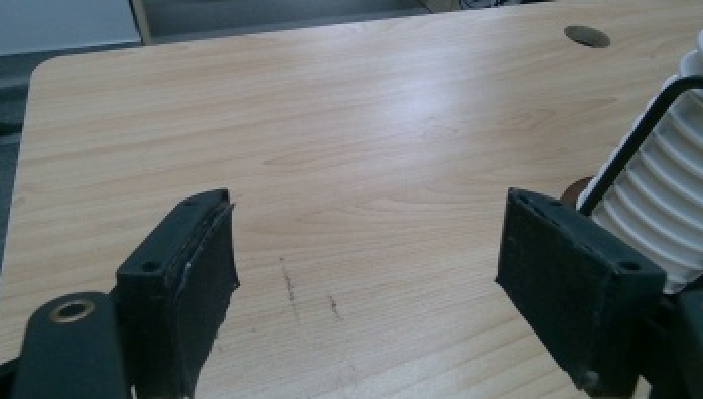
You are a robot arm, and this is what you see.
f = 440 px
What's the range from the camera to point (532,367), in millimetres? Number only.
229
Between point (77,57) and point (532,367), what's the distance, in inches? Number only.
16.6
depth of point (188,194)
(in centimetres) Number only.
28.0
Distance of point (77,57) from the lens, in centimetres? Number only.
37.1
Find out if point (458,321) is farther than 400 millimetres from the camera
No.
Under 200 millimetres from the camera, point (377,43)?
No.
